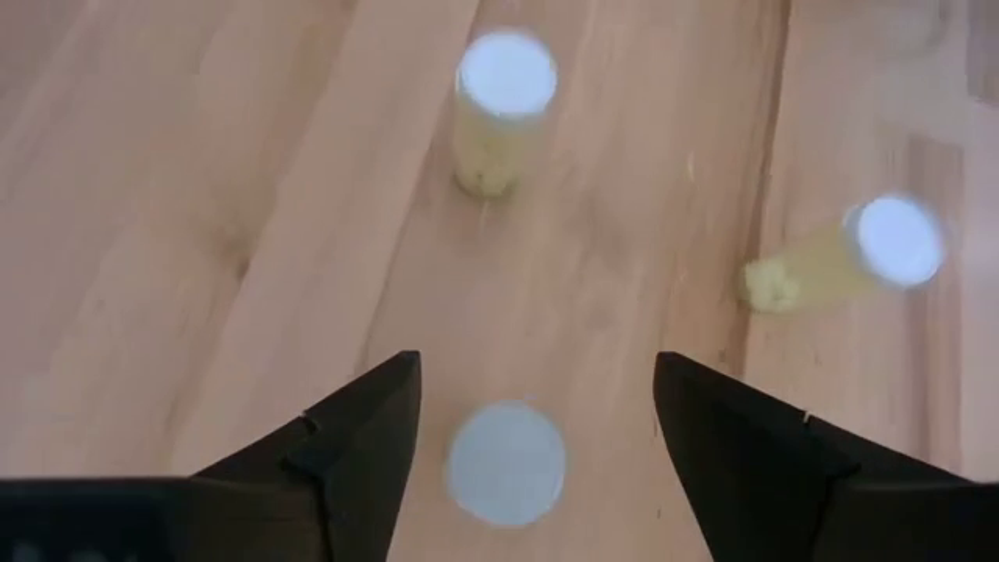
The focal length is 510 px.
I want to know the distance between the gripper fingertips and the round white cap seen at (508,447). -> 2.0cm
